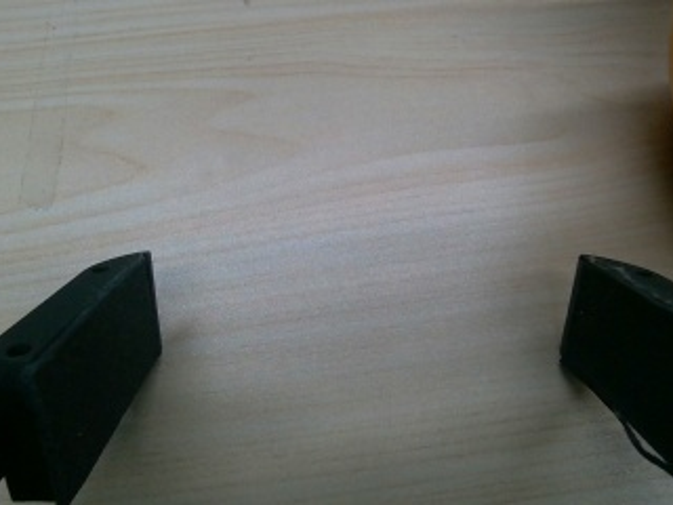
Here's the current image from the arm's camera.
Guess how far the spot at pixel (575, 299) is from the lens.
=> 0.086 m
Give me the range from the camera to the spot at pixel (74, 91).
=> 0.133 m
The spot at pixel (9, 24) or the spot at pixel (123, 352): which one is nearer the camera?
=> the spot at pixel (123, 352)
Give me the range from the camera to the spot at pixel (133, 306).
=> 0.078 m
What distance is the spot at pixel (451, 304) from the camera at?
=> 0.104 m
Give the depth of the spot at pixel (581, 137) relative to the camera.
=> 0.128 m
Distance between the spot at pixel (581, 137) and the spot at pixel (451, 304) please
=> 0.064 m
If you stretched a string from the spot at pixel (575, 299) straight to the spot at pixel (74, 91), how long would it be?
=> 0.143 m
